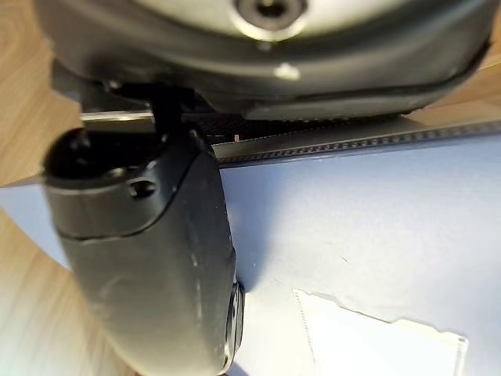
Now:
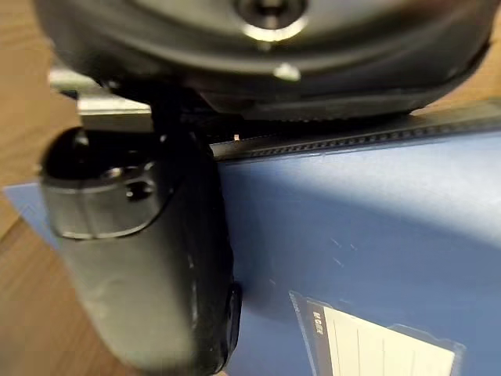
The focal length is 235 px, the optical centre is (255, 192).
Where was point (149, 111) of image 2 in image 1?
moved
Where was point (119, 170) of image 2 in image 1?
on the gripper
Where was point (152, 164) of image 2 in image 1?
on the gripper
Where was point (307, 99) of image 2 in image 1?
on the gripper
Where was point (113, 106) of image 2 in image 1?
moved
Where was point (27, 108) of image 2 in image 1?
hidden
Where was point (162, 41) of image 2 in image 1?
on the gripper
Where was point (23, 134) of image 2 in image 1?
hidden
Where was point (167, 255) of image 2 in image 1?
on the gripper
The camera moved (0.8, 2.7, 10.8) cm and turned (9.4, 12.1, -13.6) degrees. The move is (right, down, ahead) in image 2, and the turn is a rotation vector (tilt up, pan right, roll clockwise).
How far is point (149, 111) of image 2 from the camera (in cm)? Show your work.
Match in image 1: it moved, so can't triangulate
Estimated depth: about 5.2 cm
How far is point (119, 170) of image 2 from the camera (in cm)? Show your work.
Match in image 1: it moves with the camera, so can't triangulate
Estimated depth: about 4.8 cm
